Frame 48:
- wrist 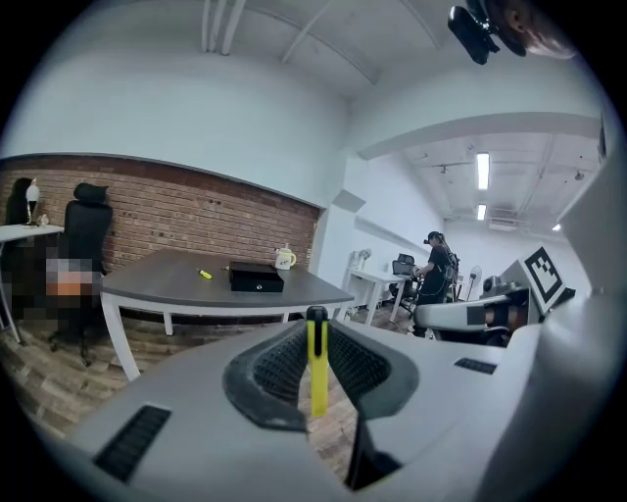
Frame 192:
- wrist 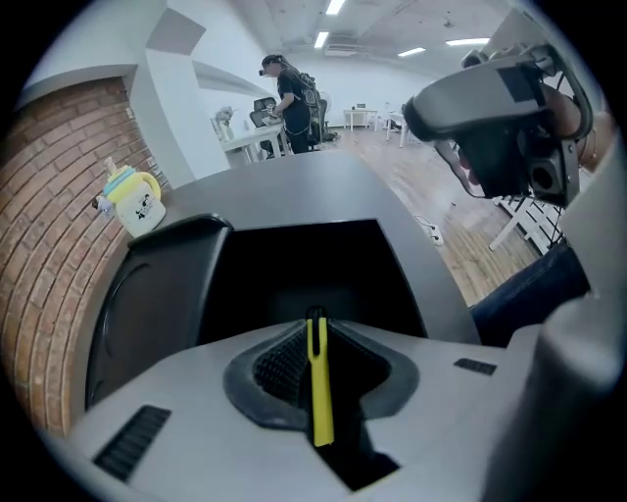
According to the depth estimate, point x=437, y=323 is 0.3 feet from the camera.
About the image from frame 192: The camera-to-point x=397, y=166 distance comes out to 6.5 feet.
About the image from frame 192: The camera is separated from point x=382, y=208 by 0.7 feet.
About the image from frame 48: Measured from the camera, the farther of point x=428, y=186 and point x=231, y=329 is point x=428, y=186.
